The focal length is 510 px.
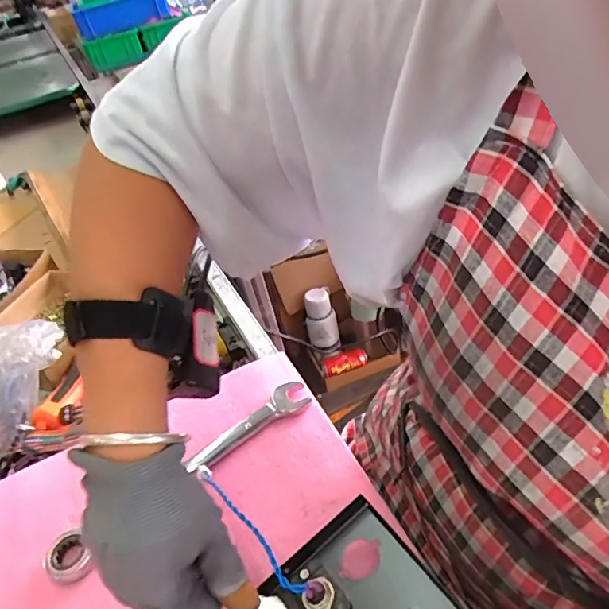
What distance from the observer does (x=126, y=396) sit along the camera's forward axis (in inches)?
10.79

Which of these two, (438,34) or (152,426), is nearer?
(438,34)

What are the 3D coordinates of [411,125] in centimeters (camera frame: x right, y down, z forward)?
(4.6, -7.7, 22.2)

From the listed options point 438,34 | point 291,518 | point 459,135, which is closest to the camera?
point 438,34

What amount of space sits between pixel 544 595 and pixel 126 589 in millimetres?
218

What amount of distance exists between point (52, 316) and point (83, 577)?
48.9 centimetres

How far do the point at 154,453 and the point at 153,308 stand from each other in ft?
0.261

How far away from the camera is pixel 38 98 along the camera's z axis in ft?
5.296

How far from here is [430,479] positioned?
319mm

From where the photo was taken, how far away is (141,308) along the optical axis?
287 millimetres

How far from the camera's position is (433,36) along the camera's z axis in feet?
0.665

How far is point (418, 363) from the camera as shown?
267 millimetres

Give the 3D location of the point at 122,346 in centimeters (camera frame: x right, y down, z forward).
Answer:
(-9.8, 2.3, 28.2)

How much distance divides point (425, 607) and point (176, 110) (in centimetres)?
29.7

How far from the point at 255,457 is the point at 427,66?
1.027 feet

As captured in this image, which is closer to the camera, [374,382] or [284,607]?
[284,607]

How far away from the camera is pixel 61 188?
1.099 meters

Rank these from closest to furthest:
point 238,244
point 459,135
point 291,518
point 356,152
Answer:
1. point 459,135
2. point 356,152
3. point 238,244
4. point 291,518

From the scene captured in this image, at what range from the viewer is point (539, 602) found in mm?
263

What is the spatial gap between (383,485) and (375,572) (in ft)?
0.386

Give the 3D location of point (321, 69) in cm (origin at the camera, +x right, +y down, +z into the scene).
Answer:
(0.8, -10.3, 22.9)

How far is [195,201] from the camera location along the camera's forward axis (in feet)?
0.970

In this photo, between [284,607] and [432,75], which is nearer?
[432,75]
